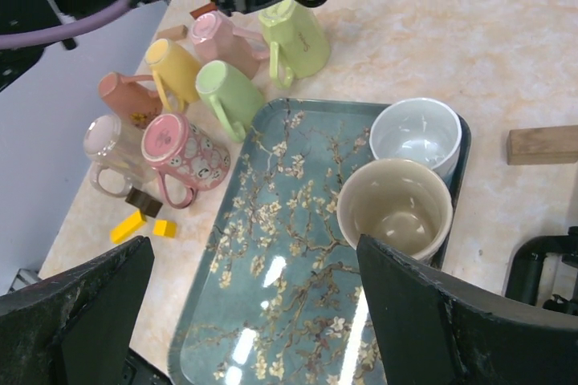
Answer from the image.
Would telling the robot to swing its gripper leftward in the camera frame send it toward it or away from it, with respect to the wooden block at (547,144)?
away from it
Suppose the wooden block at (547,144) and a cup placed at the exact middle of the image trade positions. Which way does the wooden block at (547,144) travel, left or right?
left
